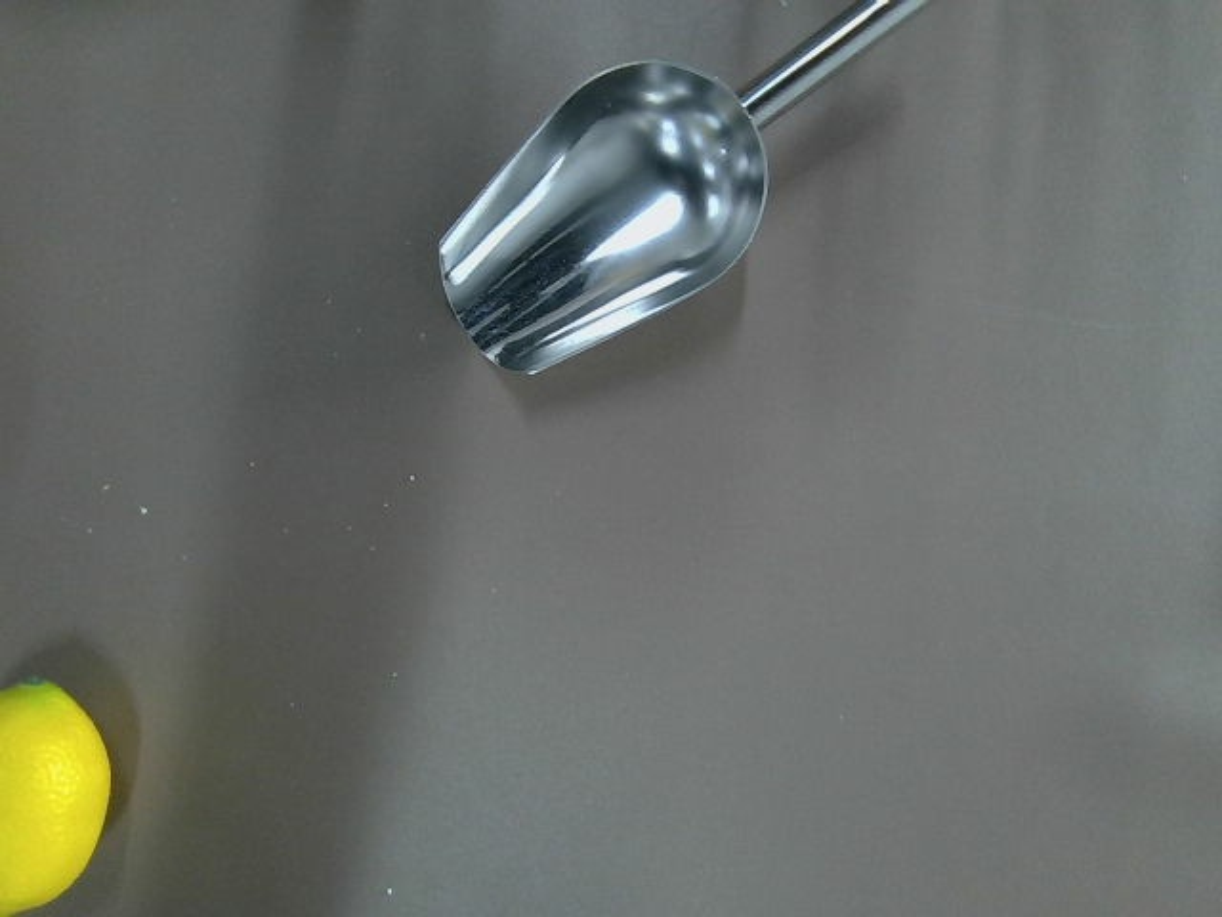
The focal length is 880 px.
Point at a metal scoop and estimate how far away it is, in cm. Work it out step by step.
Location: (611, 213)
Edges: (602, 74), (757, 230)
Span in the image = sqrt((757 - 602)^2 + (230 - 74)^2) = 220 px
Actual span: about 9.0 cm
Depth = focal length * actual span / span in the image = 880 * 9.0 / 220 = 36.0 cm
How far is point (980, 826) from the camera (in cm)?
39.5
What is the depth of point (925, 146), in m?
0.406
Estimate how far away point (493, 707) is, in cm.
39.0
